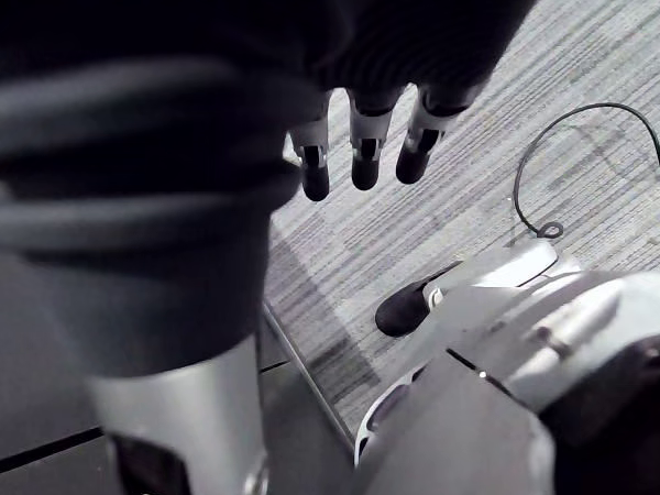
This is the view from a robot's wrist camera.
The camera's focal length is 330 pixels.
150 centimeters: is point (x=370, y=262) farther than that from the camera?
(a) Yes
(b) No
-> (b)
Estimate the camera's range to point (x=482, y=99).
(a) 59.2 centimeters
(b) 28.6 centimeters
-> (a)
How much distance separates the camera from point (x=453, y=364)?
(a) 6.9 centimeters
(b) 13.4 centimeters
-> (b)
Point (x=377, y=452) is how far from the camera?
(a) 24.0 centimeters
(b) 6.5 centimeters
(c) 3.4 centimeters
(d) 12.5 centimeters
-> (d)
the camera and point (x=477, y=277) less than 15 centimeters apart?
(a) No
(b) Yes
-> (a)
